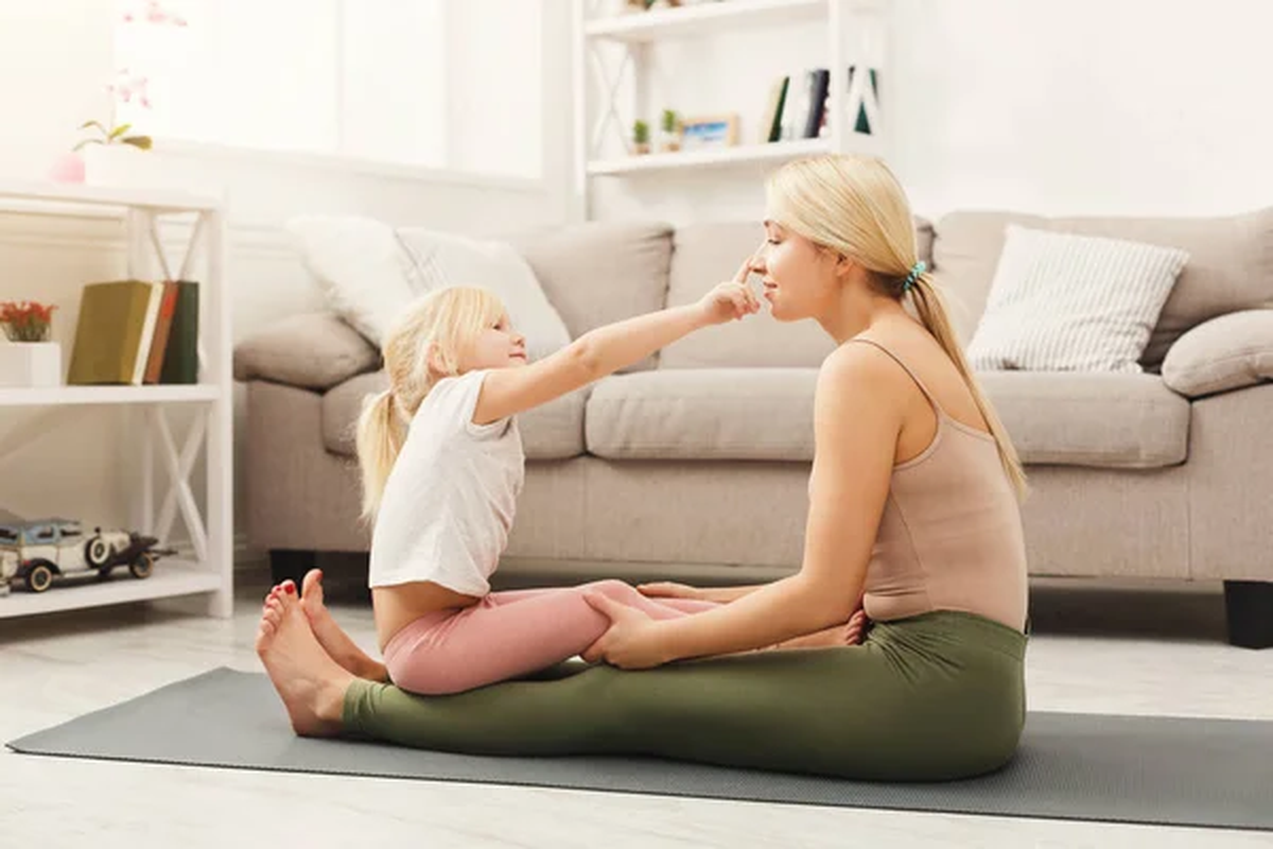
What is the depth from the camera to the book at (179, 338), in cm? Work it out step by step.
Opposite edges: (188, 280), (178, 384)
Physical size across the view ≈ 21.7 cm
Apparent size = sqrt((188 - 178)^2 + (384 - 280)^2) = 104 px
Focal length ≈ 1640 px
Depth = focal length * physical size / apparent size = 1640 * 21.7 / 104 = 342.2 cm
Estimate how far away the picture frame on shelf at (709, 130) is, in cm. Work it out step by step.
Opposite edges: (680, 134), (738, 129)
Physical size across the view ≈ 17.5 cm
Apparent size = sqrt((738 - 680)^2 + (134 - 129)^2) = 58 px
Depth = focal length * physical size / apparent size = 1640 * 17.5 / 58 = 494.8 cm
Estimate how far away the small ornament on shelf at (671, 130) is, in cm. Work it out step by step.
Opposite edges: (670, 109), (670, 151)
Physical size across the view ≈ 12.6 cm
Apparent size = 151 - 109 = 42 px
Depth = focal length * physical size / apparent size = 1640 * 12.6 / 42 = 492.0 cm
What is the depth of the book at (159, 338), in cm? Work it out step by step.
Opposite edges: (172, 279), (150, 384)
Physical size across the view ≈ 22.0 cm
Apparent size = sqrt((172 - 150)^2 + (384 - 279)^2) = 107 px
Depth = focal length * physical size / apparent size = 1640 * 22.0 / 107 = 337.2 cm
